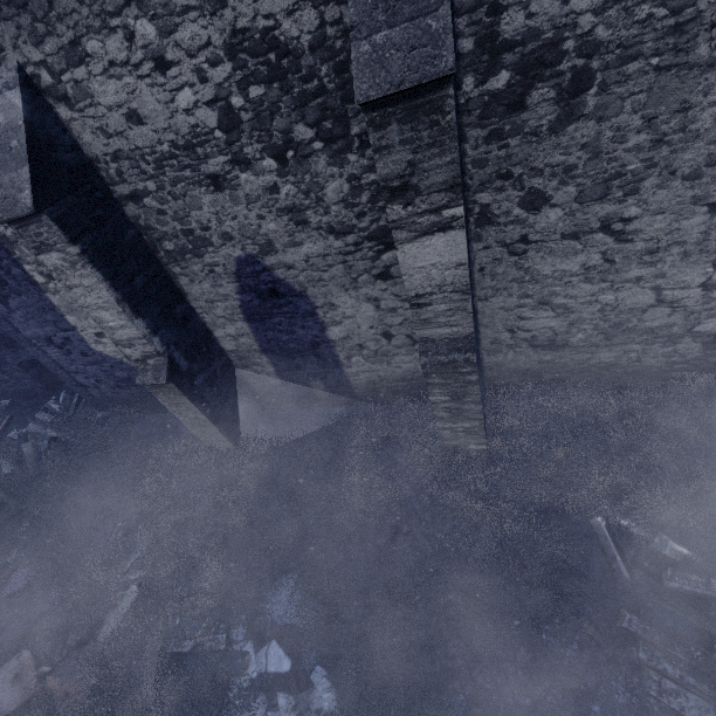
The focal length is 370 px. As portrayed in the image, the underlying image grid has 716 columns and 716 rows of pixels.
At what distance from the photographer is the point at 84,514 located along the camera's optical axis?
264 inches

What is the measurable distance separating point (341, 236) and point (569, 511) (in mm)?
4493

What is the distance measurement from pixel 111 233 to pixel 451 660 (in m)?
6.45

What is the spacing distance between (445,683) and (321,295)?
478 cm

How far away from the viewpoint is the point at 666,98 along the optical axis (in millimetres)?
3217

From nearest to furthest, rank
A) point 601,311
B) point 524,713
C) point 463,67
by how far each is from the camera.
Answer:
point 463,67
point 524,713
point 601,311

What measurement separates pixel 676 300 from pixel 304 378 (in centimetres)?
536

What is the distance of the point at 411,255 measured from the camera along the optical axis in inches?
137

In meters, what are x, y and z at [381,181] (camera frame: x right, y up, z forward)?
(0.19, 1.43, 3.05)

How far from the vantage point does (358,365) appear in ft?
20.6

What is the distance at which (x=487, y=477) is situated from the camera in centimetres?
500

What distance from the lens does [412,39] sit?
2.48 m

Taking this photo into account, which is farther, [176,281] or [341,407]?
[341,407]

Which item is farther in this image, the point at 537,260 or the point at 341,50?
the point at 537,260

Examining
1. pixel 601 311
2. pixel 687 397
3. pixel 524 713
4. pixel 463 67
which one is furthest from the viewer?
pixel 687 397

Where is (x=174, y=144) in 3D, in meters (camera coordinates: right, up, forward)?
(-2.07, 2.41, 4.21)

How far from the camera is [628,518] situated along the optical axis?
437 cm

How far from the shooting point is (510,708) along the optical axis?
3665mm

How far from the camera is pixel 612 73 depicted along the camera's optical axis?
10.4ft

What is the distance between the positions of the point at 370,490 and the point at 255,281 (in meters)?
3.49

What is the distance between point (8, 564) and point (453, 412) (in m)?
8.26

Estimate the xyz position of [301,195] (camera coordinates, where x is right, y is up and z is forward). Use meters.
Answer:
(-0.67, 1.89, 4.38)

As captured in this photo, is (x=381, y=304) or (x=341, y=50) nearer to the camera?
(x=341, y=50)
